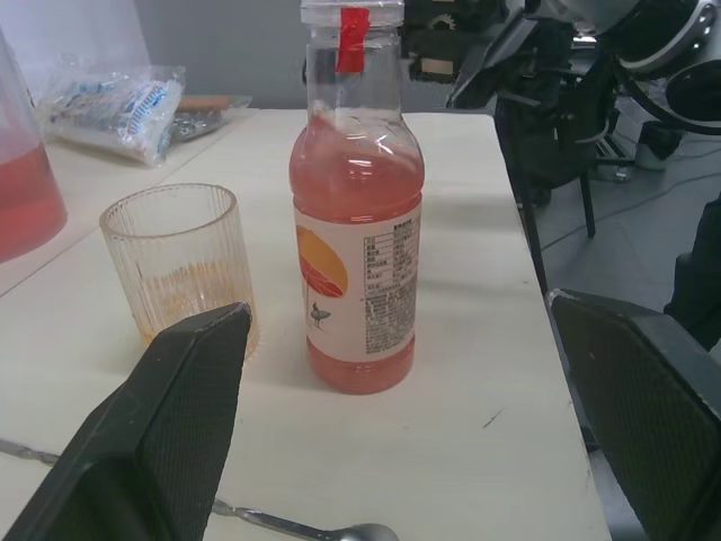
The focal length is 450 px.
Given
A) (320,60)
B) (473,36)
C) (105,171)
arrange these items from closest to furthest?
1. (320,60)
2. (473,36)
3. (105,171)

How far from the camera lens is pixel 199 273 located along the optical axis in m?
0.223

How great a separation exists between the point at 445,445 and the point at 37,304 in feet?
0.994

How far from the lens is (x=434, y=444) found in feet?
0.700

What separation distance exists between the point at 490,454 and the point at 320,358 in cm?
9.8

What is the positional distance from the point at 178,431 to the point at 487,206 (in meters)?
0.407

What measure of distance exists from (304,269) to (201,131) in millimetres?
493

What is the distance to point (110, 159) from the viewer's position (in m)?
0.559

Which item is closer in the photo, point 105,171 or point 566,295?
point 566,295

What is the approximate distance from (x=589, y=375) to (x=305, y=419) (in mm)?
172

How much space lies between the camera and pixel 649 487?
69mm

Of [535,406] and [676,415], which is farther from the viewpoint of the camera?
[535,406]

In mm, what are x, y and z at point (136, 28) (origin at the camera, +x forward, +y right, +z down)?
(986, -505, -547)

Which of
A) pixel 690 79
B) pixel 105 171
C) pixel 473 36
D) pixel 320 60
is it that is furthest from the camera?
pixel 105 171

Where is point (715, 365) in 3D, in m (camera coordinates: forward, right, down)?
(0.064, 0.052, 0.014)

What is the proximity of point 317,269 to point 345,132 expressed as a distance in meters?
0.064

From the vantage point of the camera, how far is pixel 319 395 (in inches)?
9.59

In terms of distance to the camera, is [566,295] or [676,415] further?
[566,295]

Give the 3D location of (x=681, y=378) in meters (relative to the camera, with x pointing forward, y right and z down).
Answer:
(0.062, 0.045, 0.015)

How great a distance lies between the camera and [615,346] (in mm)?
76

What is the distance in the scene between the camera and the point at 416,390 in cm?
24.3

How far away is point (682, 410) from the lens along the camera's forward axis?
0.061m

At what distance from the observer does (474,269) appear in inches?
13.38
